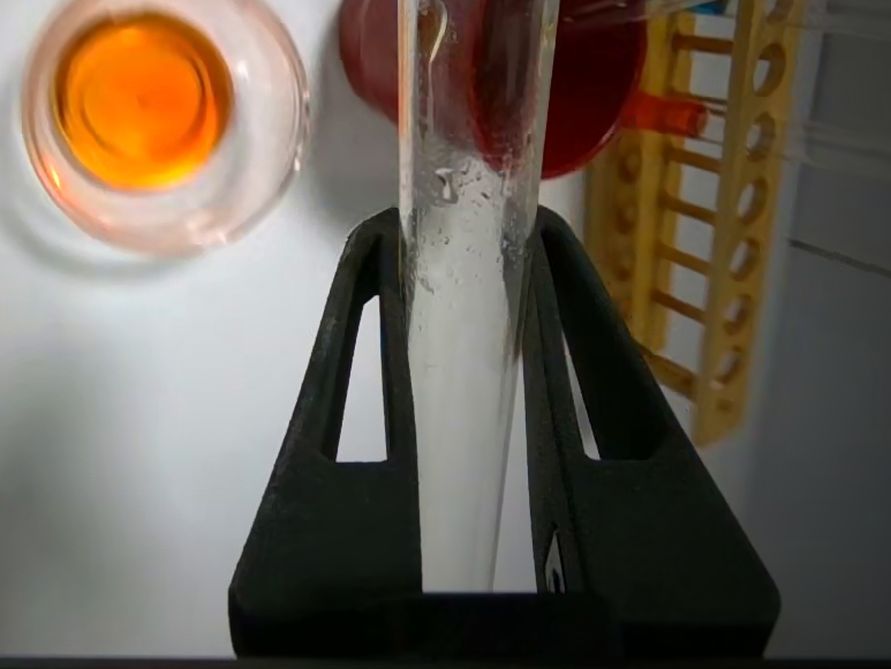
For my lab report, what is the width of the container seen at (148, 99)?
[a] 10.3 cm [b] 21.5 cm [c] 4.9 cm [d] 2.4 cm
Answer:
a
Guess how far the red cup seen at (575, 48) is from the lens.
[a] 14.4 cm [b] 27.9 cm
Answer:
b
